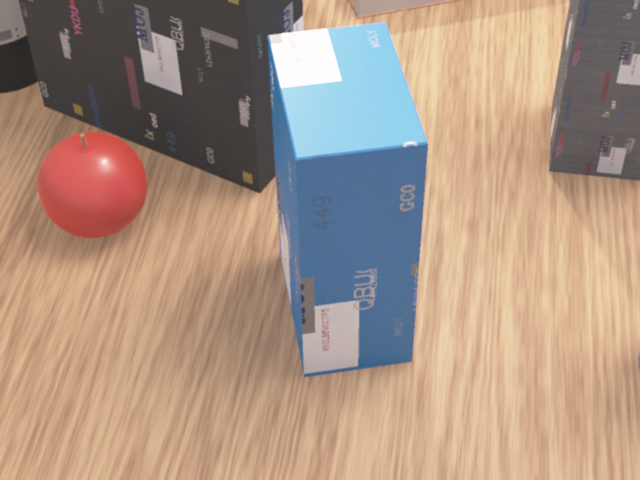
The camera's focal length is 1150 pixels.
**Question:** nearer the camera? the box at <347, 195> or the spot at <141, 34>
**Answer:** The box at <347, 195> is nearer.

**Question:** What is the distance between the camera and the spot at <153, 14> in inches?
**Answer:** Looks like 25.9 inches.

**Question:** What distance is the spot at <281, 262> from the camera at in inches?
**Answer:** It's roughly 26.7 inches from the lens.

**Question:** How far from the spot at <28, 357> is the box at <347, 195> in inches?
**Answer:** I get 8.7 inches.

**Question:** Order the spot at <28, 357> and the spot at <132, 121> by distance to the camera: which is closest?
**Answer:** Should be the spot at <28, 357>.

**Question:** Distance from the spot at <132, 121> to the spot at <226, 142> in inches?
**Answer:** 3.0 inches

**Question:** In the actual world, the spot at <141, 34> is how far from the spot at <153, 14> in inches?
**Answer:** My estimate is 0.8 inches.

